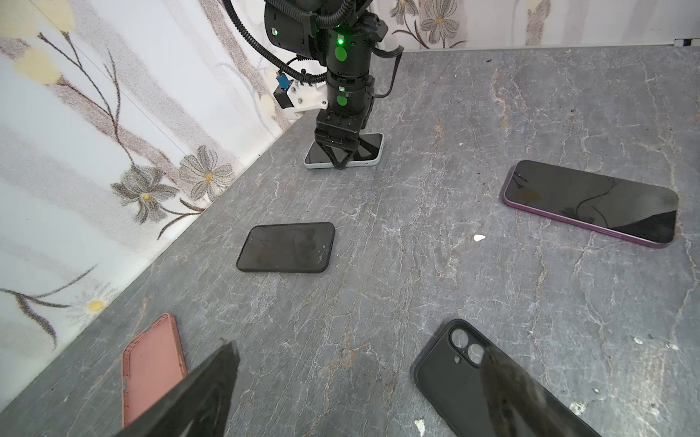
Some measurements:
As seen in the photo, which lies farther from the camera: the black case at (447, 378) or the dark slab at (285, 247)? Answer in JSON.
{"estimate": "dark slab"}

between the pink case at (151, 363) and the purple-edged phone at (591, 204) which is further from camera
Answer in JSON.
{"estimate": "pink case"}

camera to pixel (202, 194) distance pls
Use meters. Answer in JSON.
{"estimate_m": 0.526}

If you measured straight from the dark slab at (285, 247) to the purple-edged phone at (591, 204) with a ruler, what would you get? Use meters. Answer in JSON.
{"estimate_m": 0.381}

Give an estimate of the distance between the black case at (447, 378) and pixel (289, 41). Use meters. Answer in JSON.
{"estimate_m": 0.376}

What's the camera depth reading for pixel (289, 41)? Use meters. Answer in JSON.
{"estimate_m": 0.290}

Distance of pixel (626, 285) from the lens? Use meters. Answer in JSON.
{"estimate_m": 0.226}

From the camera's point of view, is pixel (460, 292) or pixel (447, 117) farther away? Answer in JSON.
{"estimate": "pixel (447, 117)"}

